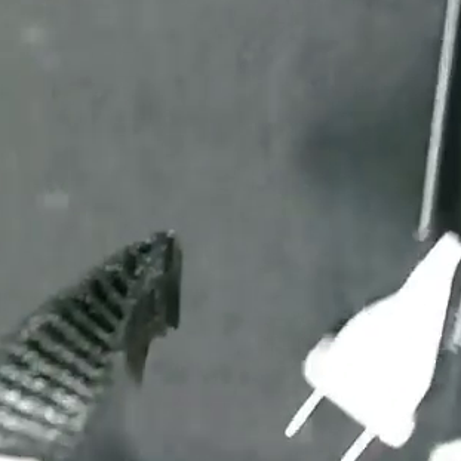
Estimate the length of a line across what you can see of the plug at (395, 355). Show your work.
Real span ≈ 2.0 cm
Edge pixels: (337, 333), (433, 369)
Apparent span = √((433 − 337)² + (369 − 333)²) = 103 px
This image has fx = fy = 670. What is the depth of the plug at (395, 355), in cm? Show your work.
Distance from the camera = focal length × real span / apparent span = 670 × 2.0 / 103 = 13.0 cm
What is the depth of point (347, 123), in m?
0.14
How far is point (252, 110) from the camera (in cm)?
15.0
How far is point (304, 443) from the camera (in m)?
0.15
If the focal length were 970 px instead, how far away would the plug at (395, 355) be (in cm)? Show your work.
Distance from the camera = focal length × real span / apparent span = 970 × 2.0 / 103 = 18.8 cm
